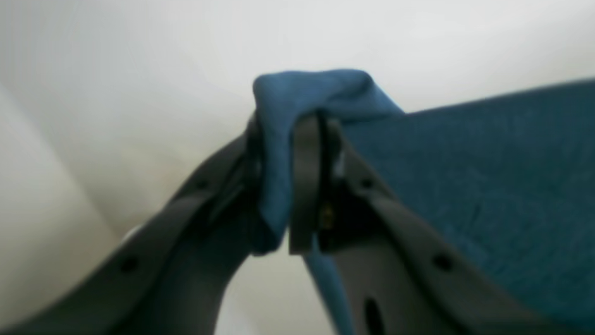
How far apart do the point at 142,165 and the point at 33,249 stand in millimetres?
233

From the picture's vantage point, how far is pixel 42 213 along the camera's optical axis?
62.0cm

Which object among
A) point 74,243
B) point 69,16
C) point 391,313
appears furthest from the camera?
point 74,243

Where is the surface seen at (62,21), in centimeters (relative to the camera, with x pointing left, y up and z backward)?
(35.2, 22.0, -49.4)

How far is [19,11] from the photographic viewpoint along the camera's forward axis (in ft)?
1.59

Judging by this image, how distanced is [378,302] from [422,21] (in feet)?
1.65

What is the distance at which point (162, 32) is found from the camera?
1.650ft

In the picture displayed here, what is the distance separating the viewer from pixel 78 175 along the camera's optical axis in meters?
0.69

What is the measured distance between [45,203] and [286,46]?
20.66 inches

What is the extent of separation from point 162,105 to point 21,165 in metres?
0.28

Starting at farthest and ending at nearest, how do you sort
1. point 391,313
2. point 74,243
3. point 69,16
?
1. point 74,243
2. point 69,16
3. point 391,313

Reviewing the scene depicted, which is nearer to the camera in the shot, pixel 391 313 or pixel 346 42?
pixel 391 313

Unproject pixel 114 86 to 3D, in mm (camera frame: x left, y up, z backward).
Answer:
(306, 135, -562)

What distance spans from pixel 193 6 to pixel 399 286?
0.51 m

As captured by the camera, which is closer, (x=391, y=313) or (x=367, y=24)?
(x=391, y=313)

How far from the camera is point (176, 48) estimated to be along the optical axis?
0.52 m

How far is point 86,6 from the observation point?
480mm

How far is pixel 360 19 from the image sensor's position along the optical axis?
48.9 cm

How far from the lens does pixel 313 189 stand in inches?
3.81

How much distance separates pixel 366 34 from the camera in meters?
0.50

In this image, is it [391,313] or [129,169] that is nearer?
[391,313]

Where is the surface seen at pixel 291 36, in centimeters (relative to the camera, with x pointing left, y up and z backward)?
(1.0, 19.6, -50.7)

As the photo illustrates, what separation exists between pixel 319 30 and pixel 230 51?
0.459 feet
